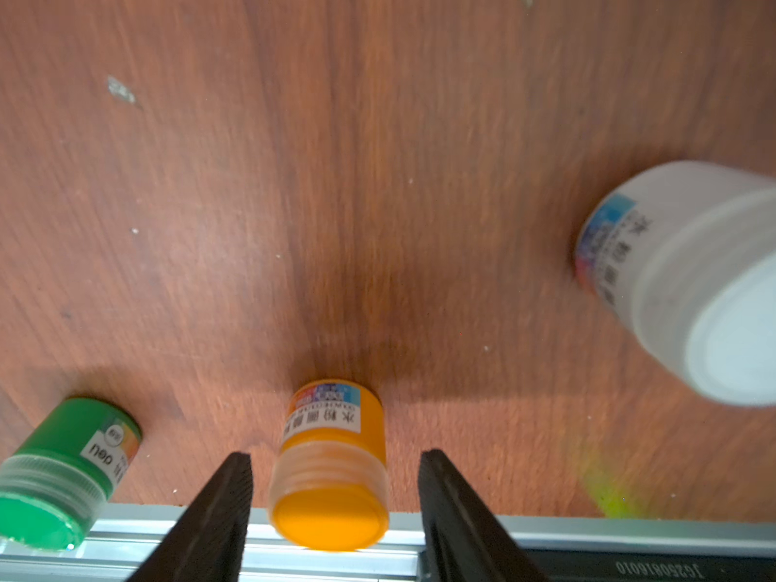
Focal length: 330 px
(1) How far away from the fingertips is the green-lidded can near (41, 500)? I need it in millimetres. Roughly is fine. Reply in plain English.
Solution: From the end effector fingertips to the green-lidded can near (41, 500) it is 87 mm.
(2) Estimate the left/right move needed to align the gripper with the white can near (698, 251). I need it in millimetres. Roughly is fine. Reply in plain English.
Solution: I need to move sideways to line up with the white can near (698, 251), and the move is 57 mm to the right.
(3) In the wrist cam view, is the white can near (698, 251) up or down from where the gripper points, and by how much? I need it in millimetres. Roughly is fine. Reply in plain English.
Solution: Measured in the wrist cam image, the white can near (698, 251)'s vertical distance from the end effector's aim line is 69 mm up.
